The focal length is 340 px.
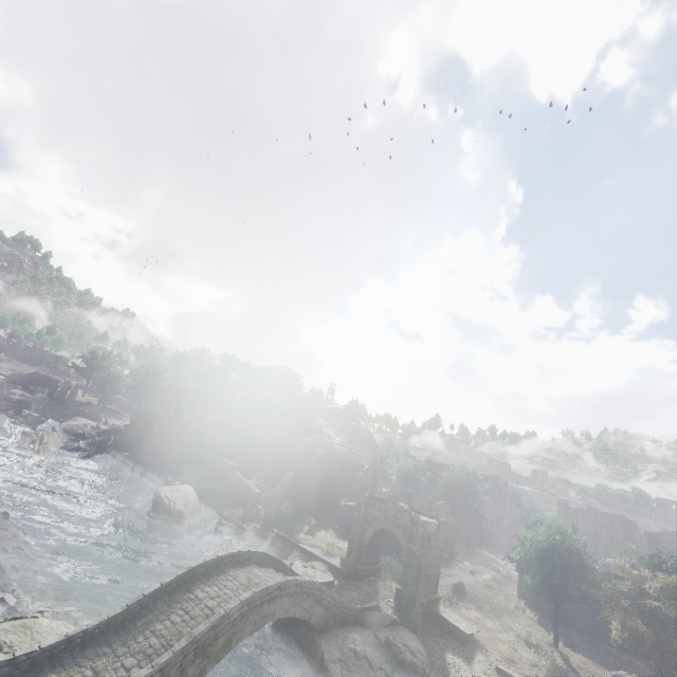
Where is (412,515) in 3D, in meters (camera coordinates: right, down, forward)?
(6.07, 14.64, 27.97)

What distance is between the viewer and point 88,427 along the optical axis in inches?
2085

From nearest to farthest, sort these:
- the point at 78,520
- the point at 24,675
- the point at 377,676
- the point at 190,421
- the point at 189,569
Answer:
the point at 24,675, the point at 189,569, the point at 377,676, the point at 78,520, the point at 190,421

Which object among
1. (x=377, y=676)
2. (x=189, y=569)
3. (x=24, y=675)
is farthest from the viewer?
(x=377, y=676)

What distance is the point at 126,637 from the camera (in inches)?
542

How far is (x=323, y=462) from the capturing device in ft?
141

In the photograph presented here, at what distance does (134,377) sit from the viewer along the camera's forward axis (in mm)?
75438

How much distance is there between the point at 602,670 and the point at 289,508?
31572 mm

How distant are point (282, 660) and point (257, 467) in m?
37.9

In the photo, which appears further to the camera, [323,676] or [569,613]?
[569,613]

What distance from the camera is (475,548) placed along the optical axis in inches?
2386

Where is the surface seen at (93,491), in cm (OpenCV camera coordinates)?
(-2688, 1678, 3716)

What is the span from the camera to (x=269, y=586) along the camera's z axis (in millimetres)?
15898

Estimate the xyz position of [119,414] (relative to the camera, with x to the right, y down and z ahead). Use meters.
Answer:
(-47.90, 16.51, 73.88)

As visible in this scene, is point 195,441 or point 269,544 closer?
point 269,544

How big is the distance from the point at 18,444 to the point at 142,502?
67.7 feet

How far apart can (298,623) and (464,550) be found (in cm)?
4357

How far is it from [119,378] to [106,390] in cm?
385

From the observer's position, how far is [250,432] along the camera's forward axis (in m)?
66.2

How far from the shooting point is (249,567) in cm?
1877

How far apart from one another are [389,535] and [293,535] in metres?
11.9

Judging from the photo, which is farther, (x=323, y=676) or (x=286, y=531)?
(x=286, y=531)

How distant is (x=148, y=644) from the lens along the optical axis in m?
13.5
